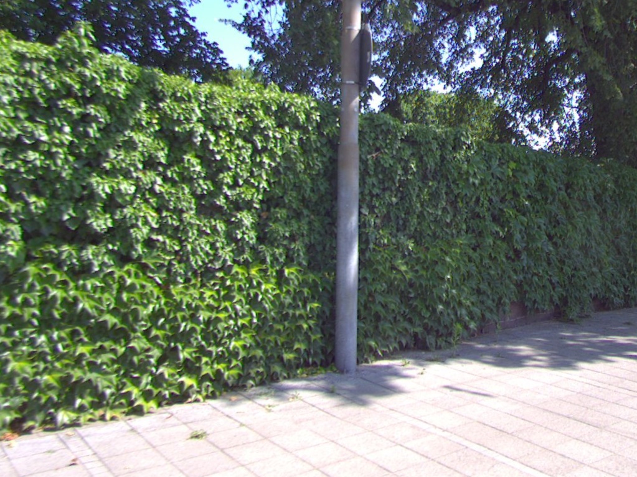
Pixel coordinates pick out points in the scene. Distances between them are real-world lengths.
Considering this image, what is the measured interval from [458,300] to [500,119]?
14.8 metres

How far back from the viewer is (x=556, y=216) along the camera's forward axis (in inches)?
311

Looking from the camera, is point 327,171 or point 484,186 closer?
point 327,171

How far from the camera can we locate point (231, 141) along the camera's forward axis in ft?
16.9

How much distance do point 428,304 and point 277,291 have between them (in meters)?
1.81

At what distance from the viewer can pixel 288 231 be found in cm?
550

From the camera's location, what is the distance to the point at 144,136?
4.76 meters

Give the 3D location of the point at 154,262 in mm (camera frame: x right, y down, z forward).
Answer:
(-1207, 169, 4870)

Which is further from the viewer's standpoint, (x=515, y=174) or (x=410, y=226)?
(x=515, y=174)

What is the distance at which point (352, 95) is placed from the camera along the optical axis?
15.4 m

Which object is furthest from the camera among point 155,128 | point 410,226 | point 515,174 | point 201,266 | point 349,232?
point 515,174

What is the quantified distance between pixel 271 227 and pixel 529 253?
12.6 feet

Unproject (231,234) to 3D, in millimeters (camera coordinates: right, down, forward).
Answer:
(-695, -35, 5262)

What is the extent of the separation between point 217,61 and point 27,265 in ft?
10.6

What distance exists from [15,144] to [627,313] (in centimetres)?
753

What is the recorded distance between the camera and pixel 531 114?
19181 mm

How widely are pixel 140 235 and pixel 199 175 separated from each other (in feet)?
2.07

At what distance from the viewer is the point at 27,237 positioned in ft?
14.1

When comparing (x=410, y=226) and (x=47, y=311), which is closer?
(x=47, y=311)

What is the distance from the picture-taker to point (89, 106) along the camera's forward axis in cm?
442

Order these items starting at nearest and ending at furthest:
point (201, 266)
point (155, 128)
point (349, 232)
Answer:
point (155, 128) → point (201, 266) → point (349, 232)

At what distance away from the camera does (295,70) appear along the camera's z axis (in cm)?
659

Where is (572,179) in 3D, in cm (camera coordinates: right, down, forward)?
(357, -79, 828)
